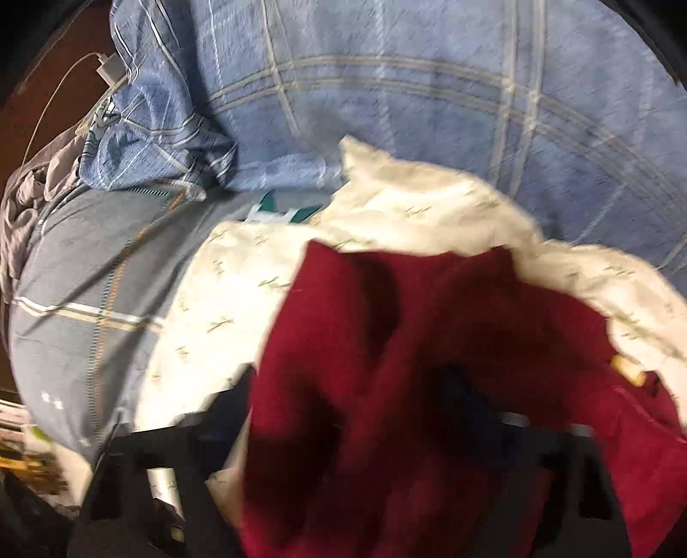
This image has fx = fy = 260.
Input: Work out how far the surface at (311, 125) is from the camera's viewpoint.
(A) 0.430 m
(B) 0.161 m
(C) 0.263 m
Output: (B)
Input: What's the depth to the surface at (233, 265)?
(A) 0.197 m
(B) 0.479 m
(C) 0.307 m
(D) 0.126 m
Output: (A)
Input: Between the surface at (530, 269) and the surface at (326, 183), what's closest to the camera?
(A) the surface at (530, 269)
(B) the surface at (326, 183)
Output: (A)
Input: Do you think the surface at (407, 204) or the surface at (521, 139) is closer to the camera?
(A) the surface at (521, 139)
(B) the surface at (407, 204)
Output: (A)
